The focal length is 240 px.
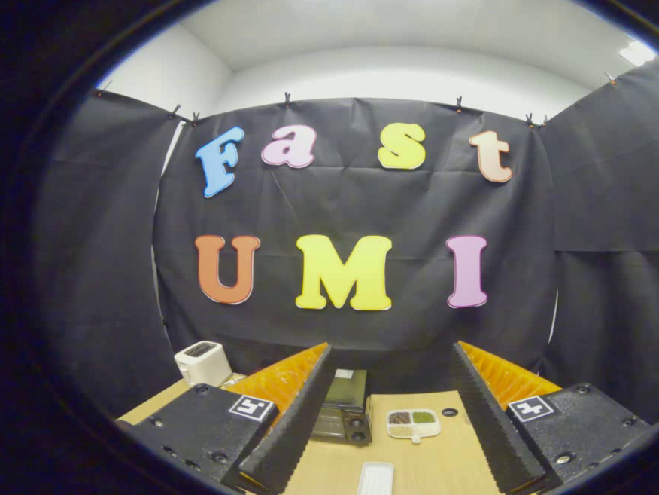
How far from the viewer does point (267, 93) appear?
1016 millimetres

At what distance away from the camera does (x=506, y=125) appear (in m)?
0.78

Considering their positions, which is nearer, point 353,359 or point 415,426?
point 415,426

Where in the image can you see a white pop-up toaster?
[202, 362]

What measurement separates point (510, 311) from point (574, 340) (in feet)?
1.11

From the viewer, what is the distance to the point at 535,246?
27.80 inches

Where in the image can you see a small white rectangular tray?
(375, 481)

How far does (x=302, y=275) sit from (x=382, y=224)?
368 mm

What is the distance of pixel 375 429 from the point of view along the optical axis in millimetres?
515

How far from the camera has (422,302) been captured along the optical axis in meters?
0.79

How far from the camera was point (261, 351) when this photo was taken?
87.4cm

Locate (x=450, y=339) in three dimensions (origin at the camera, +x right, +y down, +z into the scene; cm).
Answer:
(43.1, 39.9, 75.7)

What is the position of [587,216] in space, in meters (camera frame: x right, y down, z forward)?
(0.912, -0.146, 0.485)

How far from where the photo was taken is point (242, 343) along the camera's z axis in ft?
2.92

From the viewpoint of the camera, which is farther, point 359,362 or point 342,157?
point 342,157

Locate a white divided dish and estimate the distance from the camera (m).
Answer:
[413,423], 0.500 m

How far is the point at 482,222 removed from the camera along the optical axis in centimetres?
77.1

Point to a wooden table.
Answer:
(435,467)

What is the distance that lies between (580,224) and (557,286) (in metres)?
0.33

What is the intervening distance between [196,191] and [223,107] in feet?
1.99

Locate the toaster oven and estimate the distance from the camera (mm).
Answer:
[343, 408], 434 mm

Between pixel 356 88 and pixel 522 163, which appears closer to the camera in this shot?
pixel 522 163
